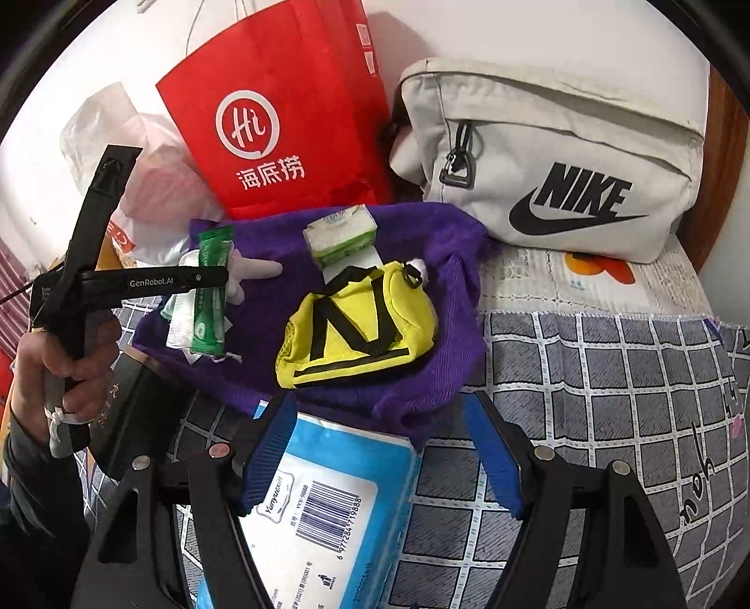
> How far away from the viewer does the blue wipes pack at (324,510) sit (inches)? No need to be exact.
4
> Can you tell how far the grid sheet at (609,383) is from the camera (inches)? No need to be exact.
6
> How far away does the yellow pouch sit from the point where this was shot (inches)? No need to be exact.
8
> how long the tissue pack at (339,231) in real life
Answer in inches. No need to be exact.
2
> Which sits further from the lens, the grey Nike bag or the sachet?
sachet
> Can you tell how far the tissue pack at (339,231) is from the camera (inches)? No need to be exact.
8
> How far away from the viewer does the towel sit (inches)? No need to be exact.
9
